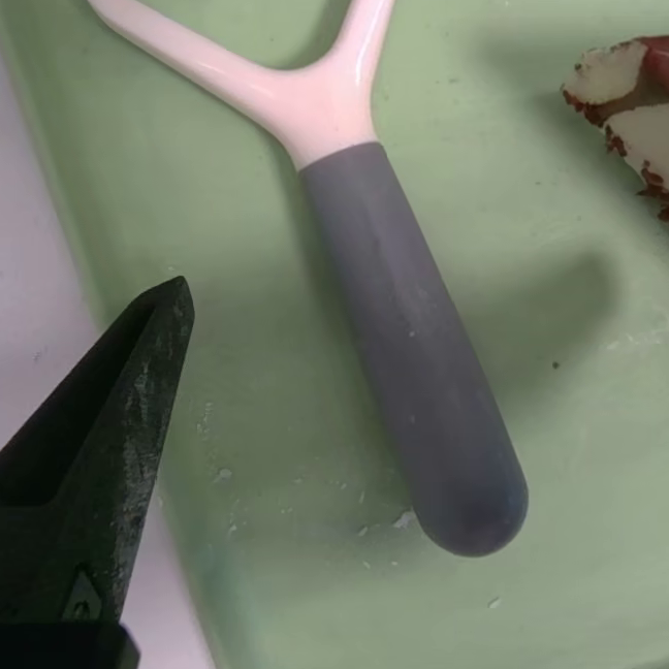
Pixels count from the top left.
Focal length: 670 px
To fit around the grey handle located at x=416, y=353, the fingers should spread 2.1 centimeters.
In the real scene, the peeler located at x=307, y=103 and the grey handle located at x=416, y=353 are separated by 5.3 centimeters, point to point.
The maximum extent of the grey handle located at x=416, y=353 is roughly 8.5 centimeters.
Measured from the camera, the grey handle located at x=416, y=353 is 12.8 centimeters away.
